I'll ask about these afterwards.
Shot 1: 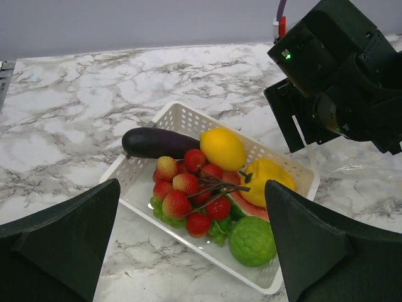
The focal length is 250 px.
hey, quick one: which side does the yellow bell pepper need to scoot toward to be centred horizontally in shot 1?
Left.
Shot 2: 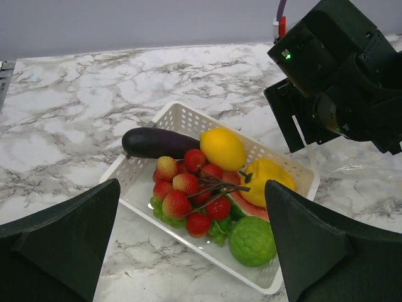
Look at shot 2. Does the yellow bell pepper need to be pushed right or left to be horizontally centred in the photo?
Left.
